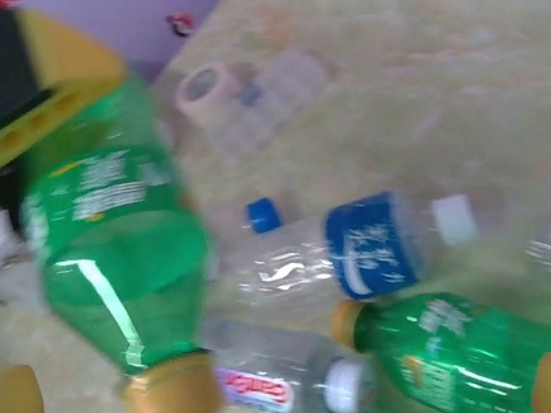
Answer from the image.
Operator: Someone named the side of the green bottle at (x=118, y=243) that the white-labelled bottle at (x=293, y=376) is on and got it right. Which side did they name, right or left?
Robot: right
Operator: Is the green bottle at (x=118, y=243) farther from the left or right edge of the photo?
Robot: right
